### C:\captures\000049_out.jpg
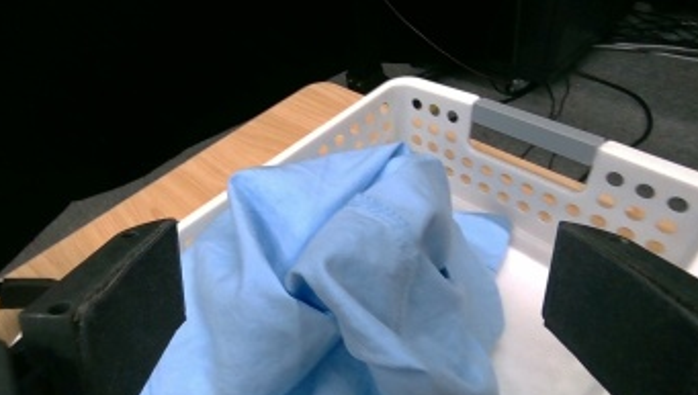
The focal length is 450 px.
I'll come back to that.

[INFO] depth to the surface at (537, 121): 26.5 cm
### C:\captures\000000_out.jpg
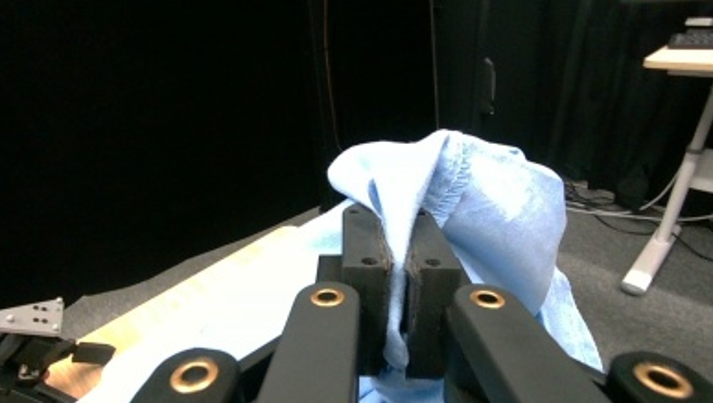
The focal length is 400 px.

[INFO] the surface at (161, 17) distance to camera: 110.4 cm
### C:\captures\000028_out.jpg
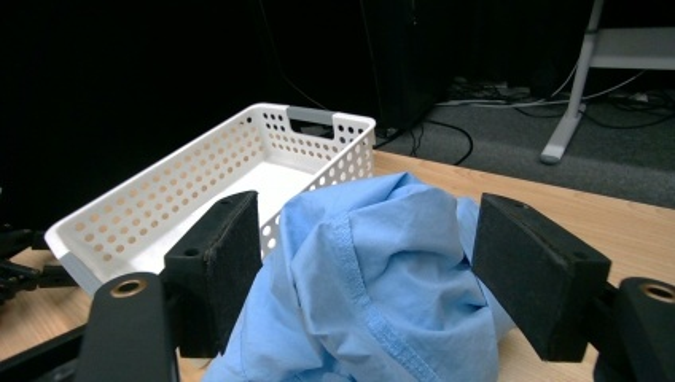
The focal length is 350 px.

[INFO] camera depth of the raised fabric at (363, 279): 19.2 cm
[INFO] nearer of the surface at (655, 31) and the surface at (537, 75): the surface at (655, 31)
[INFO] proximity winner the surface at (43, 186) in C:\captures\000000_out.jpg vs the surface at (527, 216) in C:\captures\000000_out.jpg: the surface at (527, 216) in C:\captures\000000_out.jpg
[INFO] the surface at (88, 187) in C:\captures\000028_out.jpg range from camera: 116.8 cm
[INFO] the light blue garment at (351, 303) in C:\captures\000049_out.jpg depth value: 11.9 cm
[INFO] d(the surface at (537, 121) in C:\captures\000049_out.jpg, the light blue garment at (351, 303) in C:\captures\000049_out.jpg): 19.6 cm
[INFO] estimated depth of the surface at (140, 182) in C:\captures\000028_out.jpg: 38.9 cm
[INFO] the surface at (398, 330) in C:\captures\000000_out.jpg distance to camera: 8.7 cm
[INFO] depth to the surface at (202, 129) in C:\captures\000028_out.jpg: 139.4 cm
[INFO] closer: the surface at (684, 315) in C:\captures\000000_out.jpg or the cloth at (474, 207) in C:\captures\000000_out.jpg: the cloth at (474, 207) in C:\captures\000000_out.jpg
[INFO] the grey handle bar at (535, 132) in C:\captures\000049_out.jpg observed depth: 26.5 cm
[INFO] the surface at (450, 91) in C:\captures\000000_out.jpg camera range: 135.7 cm
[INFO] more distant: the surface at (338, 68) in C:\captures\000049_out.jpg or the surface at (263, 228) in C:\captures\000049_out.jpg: the surface at (338, 68) in C:\captures\000049_out.jpg
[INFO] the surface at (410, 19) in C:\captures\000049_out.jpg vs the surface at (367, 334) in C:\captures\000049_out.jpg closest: the surface at (367, 334) in C:\captures\000049_out.jpg
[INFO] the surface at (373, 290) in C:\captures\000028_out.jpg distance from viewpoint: 19.4 cm
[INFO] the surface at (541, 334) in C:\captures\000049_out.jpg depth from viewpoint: 25.7 cm
